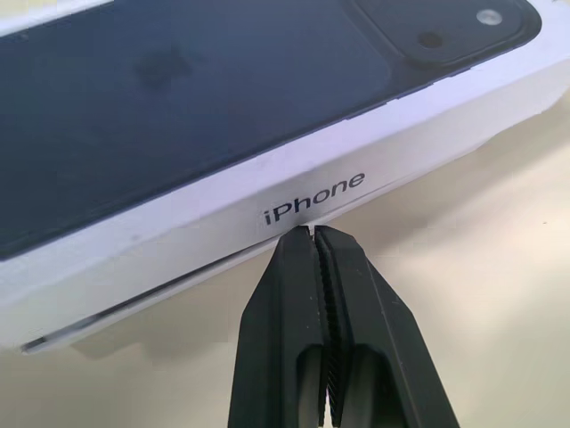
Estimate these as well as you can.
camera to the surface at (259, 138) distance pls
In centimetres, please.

8.4

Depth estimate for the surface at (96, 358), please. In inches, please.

4.3

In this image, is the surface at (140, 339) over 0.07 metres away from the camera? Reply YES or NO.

YES

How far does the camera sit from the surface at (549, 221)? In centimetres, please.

13.4

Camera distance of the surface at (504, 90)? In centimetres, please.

9.2

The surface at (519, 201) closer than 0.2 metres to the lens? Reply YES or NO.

YES

